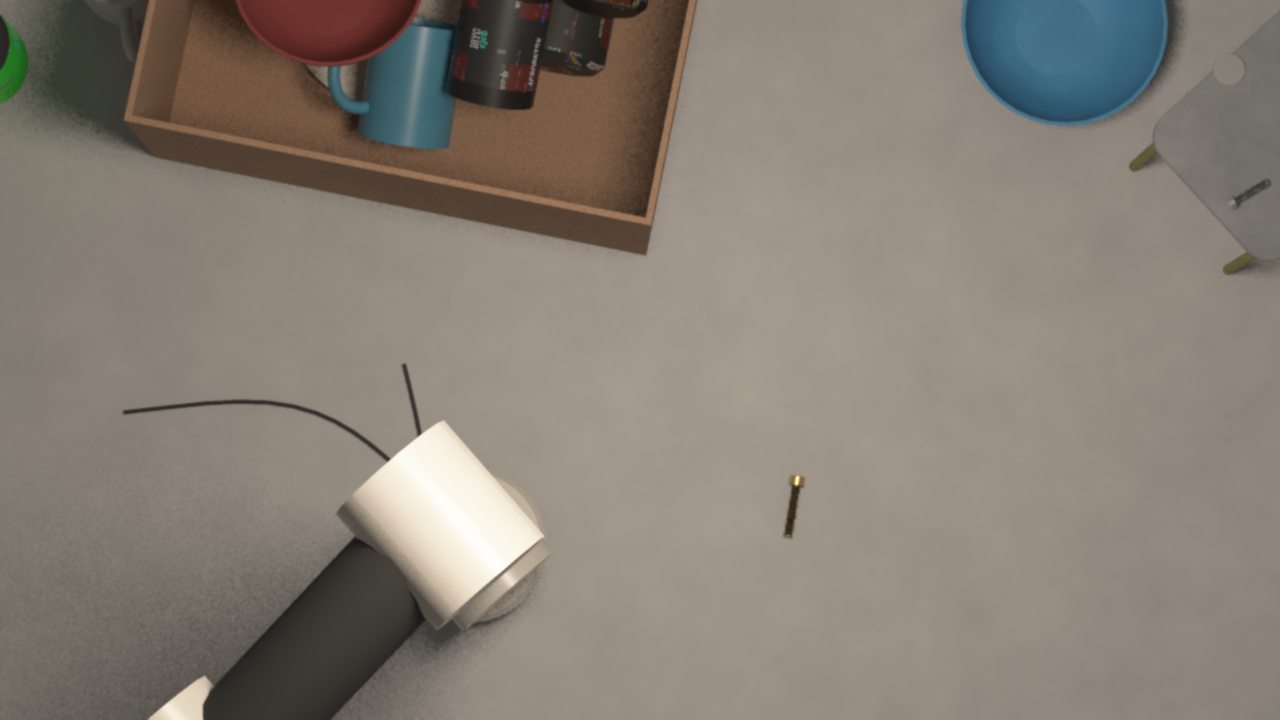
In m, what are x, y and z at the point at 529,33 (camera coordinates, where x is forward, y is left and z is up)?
(3.033, 0.085, 0.250)

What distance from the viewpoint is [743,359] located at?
3159 millimetres

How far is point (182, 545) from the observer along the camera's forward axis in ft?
10.31

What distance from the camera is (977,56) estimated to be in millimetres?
3145

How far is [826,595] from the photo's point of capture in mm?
3146

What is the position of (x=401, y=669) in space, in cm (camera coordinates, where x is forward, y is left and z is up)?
(313.7, 18.9, -24.5)

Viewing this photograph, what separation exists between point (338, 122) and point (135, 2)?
0.20 meters

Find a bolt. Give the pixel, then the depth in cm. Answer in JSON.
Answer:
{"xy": [793, 502], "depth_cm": 314.3}

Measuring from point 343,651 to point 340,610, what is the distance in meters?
0.03

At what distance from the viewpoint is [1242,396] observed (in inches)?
124.49

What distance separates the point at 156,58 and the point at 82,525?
389 millimetres

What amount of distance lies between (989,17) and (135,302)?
71.9 centimetres

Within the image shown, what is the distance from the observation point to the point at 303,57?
3037 mm

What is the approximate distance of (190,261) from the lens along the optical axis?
3.16 m

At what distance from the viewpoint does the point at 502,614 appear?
3110 mm
